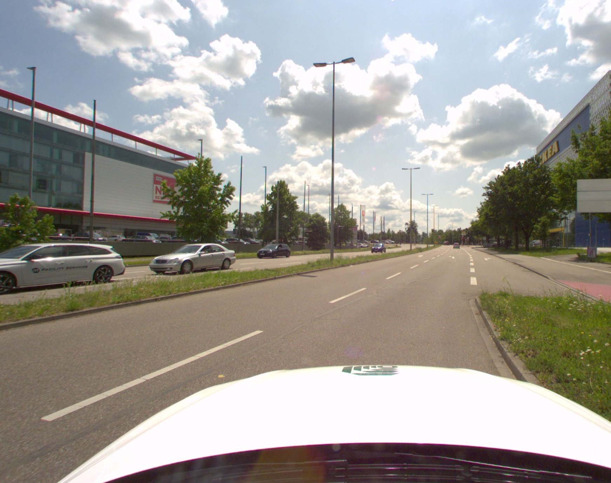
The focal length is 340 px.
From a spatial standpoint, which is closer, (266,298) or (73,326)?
(73,326)

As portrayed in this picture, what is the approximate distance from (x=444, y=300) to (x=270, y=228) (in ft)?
141

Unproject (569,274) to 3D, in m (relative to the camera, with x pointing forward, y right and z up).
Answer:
(14.72, 12.96, -1.63)

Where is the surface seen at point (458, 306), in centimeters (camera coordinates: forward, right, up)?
(793, 382, -161)

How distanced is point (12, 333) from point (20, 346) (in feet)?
3.02

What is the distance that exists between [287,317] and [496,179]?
56274 mm

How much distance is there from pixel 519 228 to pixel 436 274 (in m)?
54.0

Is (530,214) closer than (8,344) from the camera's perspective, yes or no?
No

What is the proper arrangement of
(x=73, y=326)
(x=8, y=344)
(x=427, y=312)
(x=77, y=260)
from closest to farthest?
(x=8, y=344), (x=73, y=326), (x=427, y=312), (x=77, y=260)

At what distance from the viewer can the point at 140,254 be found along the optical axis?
3733cm

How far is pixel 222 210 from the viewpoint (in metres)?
35.0

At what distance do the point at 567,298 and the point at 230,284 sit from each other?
9077 millimetres

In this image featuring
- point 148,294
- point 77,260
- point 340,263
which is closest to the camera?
point 148,294

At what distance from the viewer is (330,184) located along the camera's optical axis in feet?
66.6

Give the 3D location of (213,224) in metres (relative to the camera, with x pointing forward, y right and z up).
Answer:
(36.88, -9.05, 1.71)

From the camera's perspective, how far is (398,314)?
707 centimetres

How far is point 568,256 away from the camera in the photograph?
98.1ft

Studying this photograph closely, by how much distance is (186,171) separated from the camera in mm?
36347

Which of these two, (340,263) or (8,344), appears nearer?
(8,344)

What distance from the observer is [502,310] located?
19.8 feet

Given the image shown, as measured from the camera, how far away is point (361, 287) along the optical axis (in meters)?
11.2

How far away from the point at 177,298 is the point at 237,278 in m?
2.88

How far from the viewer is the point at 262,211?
52769 millimetres
